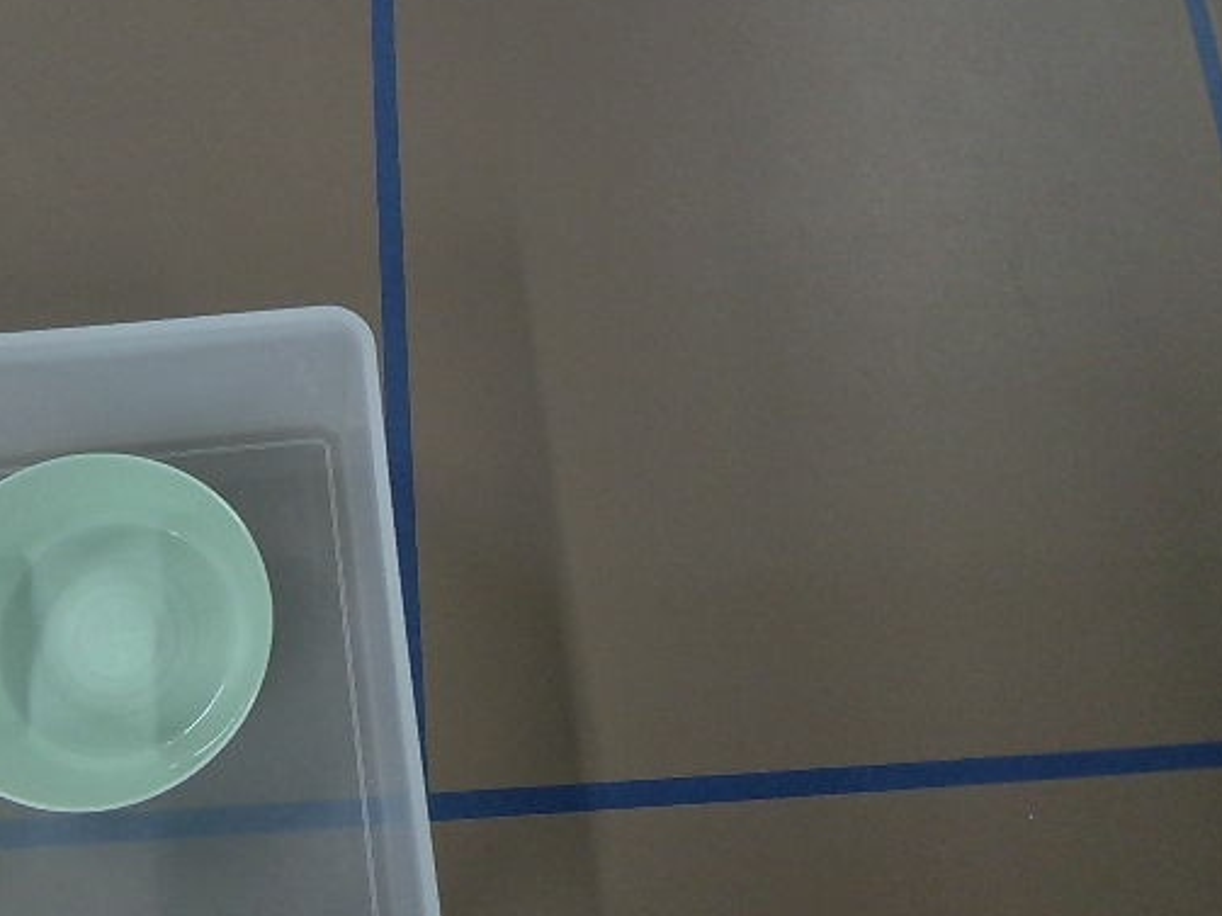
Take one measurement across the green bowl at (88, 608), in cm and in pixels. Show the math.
Real size: about 12.2 cm
Edge pixels: (88, 455), (88, 810)
Apparent size = 810 - 455 = 355 px
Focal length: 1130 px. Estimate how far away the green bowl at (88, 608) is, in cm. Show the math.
Distance from the camera = focal length * real size / apparent size = 1130 * 12.2 / 355 = 38.8 cm
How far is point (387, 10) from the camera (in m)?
0.503
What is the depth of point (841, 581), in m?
0.458
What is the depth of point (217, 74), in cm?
48.7
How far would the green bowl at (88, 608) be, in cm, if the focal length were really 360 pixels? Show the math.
Distance from the camera = focal length * real size / apparent size = 360 * 12.2 / 355 = 12.4 cm
